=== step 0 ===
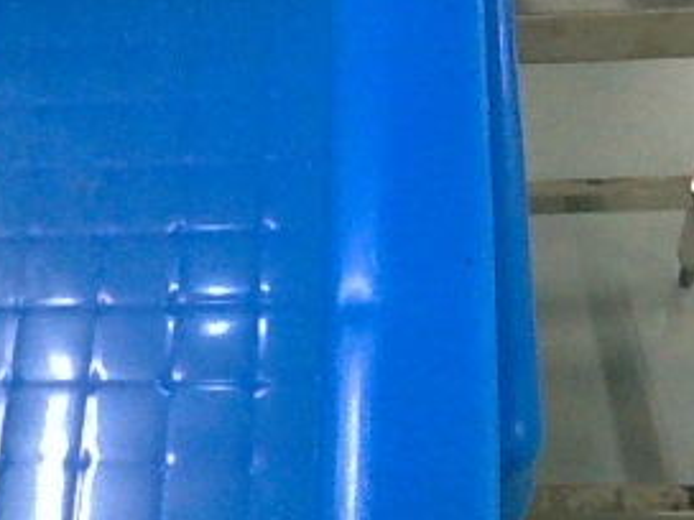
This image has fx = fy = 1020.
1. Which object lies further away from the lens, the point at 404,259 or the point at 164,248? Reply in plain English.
The point at 164,248, I'd say.
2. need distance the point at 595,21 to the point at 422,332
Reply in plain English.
Close to 740 mm.
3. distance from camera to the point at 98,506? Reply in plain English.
The camera is 240 mm from the point at 98,506.
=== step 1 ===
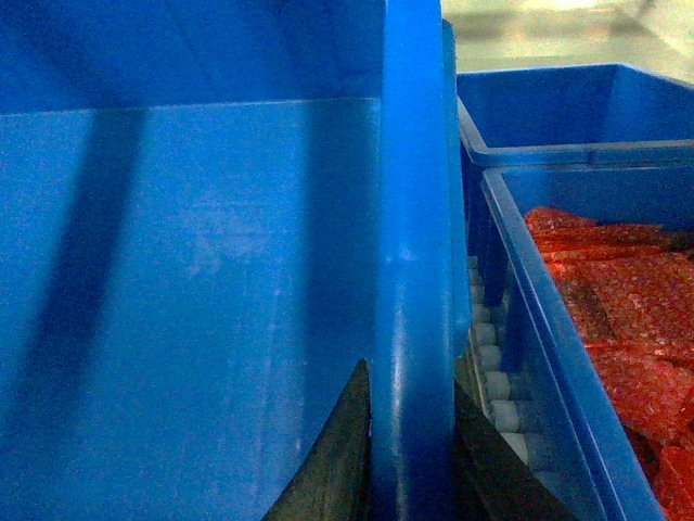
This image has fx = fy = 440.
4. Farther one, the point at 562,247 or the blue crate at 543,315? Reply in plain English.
The point at 562,247, it's more distant.
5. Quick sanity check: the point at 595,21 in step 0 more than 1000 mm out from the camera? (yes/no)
No
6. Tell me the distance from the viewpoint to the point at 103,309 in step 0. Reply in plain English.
About 266 mm.
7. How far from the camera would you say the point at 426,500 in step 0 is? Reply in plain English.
The depth is 83 mm.
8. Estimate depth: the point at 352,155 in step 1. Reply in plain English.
Roughly 285 mm.
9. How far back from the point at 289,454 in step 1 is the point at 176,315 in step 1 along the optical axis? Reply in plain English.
39 mm farther.
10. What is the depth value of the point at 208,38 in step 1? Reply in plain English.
I'd estimate 281 mm.
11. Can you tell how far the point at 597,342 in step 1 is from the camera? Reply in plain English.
Depth: 357 mm.
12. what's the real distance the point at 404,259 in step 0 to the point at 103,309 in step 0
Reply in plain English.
My estimate is 187 mm.
